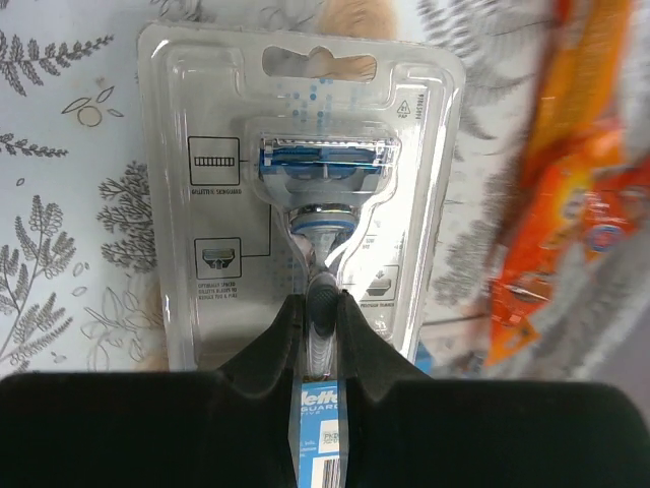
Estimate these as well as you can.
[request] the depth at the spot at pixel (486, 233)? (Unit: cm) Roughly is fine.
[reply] 29 cm
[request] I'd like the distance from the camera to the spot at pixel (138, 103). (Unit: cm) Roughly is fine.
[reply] 15 cm
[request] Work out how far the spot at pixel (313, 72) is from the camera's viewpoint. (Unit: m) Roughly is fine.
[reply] 0.13 m
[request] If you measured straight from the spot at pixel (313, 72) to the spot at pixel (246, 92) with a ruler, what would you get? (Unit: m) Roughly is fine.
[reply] 0.02 m
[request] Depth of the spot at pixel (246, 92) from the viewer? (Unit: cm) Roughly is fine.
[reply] 13 cm
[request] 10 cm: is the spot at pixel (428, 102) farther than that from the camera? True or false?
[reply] true
